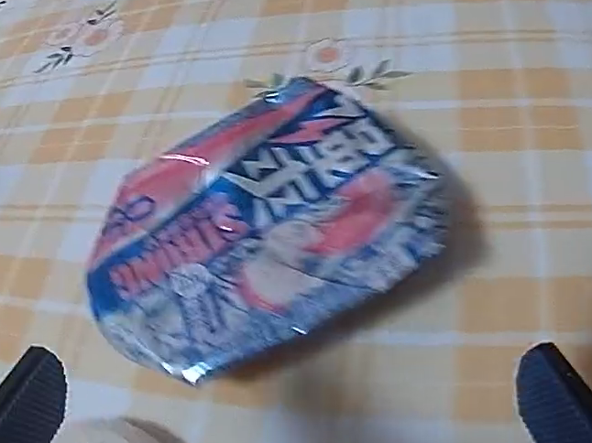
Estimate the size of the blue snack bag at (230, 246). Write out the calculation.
Physical size ≈ 11.7 cm
Endpoints: (98, 323), (409, 144)
Size in pixels = √((409 − 98)² + (323 − 144)²) = 359 px
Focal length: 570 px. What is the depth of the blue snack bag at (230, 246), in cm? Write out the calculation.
Depth = focal length × physical size / size in pixels = 570 × 11.7 / 359 = 18.6 cm
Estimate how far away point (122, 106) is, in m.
0.279
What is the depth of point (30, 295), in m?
0.215
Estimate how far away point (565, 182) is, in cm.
19.1
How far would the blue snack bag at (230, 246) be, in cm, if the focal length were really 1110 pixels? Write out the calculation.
Depth = focal length × physical size / size in pixels = 1110 × 11.7 / 359 = 36.2 cm
